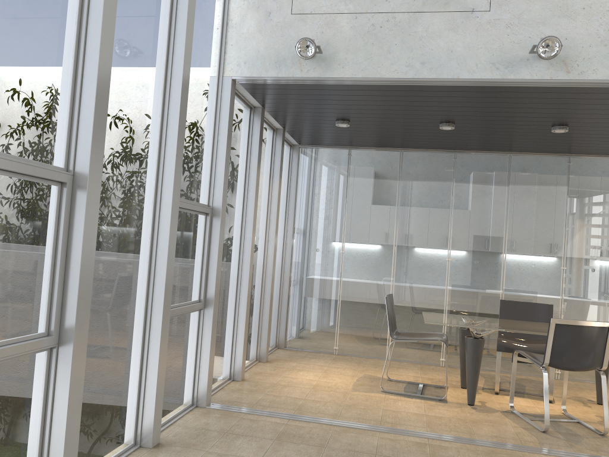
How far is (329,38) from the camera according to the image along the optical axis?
13.8ft

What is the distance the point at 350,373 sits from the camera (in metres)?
5.81

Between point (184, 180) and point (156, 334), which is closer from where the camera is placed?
point (156, 334)

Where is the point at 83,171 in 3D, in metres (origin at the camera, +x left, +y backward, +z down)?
(1.05, -2.51, -0.27)

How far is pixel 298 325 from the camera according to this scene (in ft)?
22.8

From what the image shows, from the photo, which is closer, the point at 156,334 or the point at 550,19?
the point at 156,334

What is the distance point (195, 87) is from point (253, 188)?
58.0 inches

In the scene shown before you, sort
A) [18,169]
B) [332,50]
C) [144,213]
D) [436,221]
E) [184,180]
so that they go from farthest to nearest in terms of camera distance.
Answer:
[436,221], [332,50], [184,180], [144,213], [18,169]

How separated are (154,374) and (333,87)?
8.70 ft

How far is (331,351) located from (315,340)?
0.25 meters

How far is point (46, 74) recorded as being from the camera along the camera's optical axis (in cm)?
234

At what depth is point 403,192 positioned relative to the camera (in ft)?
22.2

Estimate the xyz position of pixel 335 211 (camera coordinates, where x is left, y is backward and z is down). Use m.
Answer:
(-0.41, -6.88, -0.22)

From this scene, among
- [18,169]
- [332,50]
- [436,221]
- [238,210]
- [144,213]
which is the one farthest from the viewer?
[436,221]

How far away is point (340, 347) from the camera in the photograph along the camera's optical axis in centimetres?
677

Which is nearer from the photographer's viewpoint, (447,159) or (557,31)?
(557,31)

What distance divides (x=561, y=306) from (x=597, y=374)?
3.86 ft

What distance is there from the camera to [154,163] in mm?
3375

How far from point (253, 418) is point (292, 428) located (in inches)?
13.8

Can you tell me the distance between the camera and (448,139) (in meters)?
6.04

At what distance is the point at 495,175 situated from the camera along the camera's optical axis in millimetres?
6558

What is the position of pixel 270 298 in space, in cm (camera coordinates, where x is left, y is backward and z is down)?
(39, -606, 80)

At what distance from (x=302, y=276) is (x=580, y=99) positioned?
12.8ft
